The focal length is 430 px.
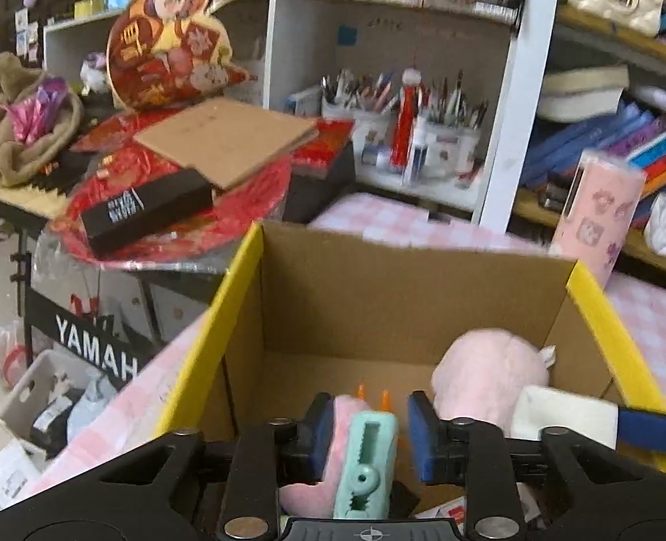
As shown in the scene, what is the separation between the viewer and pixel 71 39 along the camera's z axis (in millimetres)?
912

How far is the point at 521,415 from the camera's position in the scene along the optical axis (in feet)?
0.590

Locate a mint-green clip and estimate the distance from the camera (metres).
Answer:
(367, 466), 0.191 metres

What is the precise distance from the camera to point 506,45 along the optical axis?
68.5 cm

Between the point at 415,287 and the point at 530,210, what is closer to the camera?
the point at 415,287

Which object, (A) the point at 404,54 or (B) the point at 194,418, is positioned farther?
(A) the point at 404,54

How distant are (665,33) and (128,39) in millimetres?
844

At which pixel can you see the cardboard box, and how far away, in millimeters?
(407, 294), 307 millimeters

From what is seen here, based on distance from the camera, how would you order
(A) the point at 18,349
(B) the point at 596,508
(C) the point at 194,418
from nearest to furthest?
(B) the point at 596,508 < (C) the point at 194,418 < (A) the point at 18,349

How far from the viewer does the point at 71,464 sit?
0.241 m

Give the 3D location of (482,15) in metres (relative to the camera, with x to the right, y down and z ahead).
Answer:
(0.202, -0.370, 0.506)

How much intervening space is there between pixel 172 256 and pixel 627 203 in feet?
1.636

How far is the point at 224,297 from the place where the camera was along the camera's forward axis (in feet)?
0.723

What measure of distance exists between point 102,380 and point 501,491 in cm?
111.6

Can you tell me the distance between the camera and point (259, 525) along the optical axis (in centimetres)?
5.9

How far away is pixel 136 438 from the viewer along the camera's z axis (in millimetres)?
268

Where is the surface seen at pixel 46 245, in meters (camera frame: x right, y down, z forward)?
(-0.380, -0.039, 0.474)

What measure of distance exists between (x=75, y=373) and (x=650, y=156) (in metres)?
1.441

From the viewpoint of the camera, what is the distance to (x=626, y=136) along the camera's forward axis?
0.504 metres
